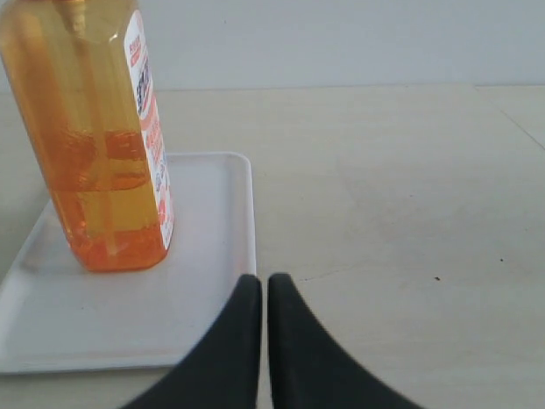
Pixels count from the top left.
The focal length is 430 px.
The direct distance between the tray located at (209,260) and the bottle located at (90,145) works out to 13.3 cm.
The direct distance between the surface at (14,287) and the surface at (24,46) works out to 18.6 cm.
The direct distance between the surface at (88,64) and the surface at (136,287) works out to 16.8 cm.
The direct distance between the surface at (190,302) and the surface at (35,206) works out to 20.6 cm.
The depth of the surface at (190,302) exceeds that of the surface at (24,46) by 8.3 cm.
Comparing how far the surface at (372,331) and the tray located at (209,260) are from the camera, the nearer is the surface at (372,331).
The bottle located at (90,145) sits 28.0 cm from the camera.
